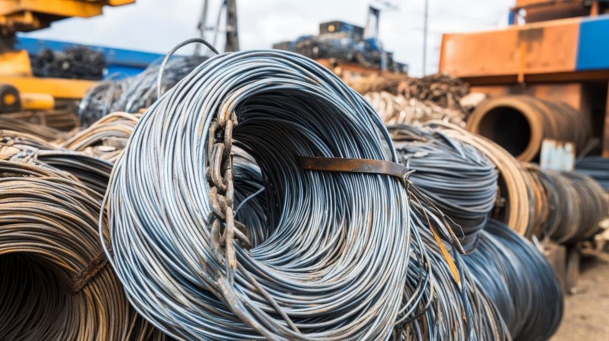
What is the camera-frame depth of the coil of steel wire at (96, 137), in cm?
222.9
